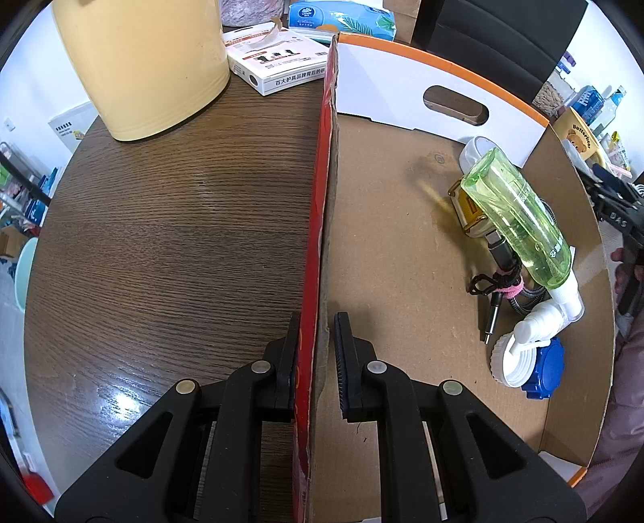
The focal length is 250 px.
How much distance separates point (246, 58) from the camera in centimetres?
17.5

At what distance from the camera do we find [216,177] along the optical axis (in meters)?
0.15

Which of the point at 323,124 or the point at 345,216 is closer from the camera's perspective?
the point at 323,124

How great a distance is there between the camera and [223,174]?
154 millimetres

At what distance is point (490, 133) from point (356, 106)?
12.9 cm

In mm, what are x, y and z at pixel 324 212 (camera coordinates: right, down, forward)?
(1, -14, 78)

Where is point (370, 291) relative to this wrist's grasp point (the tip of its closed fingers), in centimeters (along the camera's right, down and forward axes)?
(2.8, -1.5, 0.8)

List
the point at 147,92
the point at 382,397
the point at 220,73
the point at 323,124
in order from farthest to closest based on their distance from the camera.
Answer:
the point at 220,73, the point at 147,92, the point at 323,124, the point at 382,397

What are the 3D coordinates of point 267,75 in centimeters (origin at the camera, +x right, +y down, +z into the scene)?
(-4.5, -15.2, 16.7)

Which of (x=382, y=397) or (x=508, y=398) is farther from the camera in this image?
(x=508, y=398)

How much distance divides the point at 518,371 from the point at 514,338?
24mm

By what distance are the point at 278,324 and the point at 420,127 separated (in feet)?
0.61

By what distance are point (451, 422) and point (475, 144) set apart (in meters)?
0.19

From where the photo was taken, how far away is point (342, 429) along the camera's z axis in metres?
0.11

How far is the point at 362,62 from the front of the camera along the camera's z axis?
0.440 ft

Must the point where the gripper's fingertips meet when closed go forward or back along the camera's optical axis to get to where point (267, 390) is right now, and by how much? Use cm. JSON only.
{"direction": "back", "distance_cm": 6.1}

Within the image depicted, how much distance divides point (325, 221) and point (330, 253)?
0.07m

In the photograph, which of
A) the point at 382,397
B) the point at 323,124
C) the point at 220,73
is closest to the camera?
the point at 382,397

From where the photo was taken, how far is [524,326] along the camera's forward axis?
4.43 inches

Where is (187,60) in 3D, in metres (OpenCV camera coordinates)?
(-0.099, -0.145, 0.123)

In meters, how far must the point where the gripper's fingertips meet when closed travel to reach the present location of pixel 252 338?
0.04

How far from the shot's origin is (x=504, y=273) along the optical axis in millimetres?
118

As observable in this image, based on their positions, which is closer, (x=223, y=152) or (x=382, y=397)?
(x=382, y=397)

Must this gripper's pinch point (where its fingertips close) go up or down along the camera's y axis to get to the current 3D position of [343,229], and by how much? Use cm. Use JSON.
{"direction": "up", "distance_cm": 5.1}

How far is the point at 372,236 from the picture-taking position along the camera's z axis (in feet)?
0.49

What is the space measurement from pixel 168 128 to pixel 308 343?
8.22 inches

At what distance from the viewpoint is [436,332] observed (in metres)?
0.14
